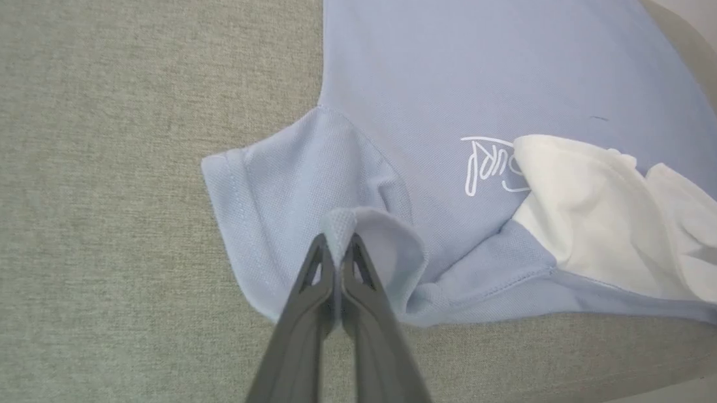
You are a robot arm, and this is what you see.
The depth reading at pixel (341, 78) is eighteen centimetres.
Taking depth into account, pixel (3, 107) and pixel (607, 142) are thirty-seven centimetres apart.
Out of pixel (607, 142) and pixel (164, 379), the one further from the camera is pixel (607, 142).
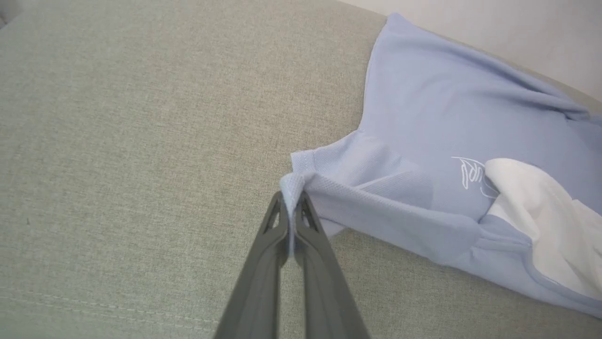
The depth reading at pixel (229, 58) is twenty-four centimetres.
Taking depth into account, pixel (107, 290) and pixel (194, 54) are twenty-two centimetres apart.
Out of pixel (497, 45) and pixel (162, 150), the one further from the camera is pixel (497, 45).
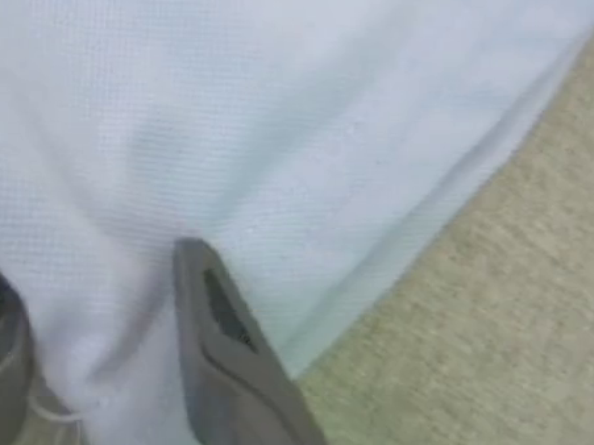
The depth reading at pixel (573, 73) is fifteen centimetres.
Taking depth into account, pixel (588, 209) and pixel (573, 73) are three centimetres apart.
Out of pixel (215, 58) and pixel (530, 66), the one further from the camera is pixel (530, 66).
